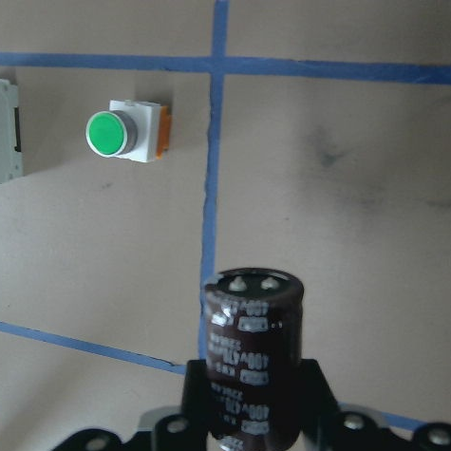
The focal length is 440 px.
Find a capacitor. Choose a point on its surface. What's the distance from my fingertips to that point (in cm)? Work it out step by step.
Where the fingertips would meet: pixel (251, 387), depth ≈ 16.0 cm
Capacitor: pixel (253, 312), depth ≈ 11.9 cm
Ahead = object depth − fingertip depth = 11.9 − 16.0 = -4.1 cm
Right of the fingertips ≈ -0.2 cm
Down from the fingertips ≈ -3.5 cm
Total distance = √(ahead² + right² + down²) = √((-4.1)² + (-0.2)² + (-3.5)²) = 5.4 cm
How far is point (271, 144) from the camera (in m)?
0.29
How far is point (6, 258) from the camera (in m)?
0.39
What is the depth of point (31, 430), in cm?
43.6
